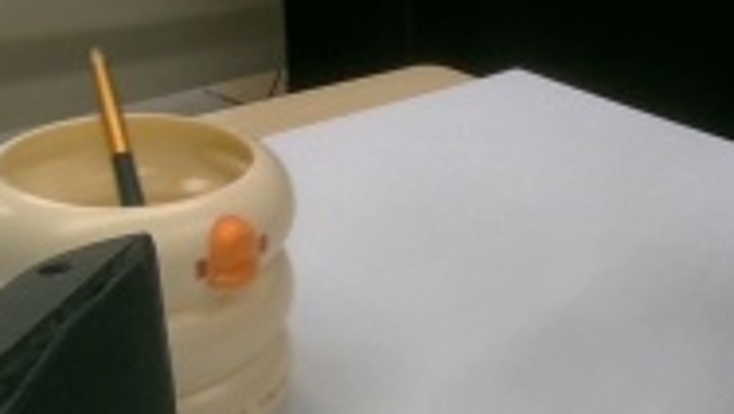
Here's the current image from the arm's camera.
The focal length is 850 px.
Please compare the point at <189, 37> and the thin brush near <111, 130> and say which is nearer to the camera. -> The thin brush near <111, 130>.
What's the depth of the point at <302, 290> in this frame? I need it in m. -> 0.402 m.
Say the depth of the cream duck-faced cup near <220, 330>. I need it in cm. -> 27.6 cm.
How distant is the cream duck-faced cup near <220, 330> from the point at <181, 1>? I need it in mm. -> 1632 mm.
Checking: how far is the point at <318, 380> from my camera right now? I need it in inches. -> 13.5 in.
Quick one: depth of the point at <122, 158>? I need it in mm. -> 310 mm.
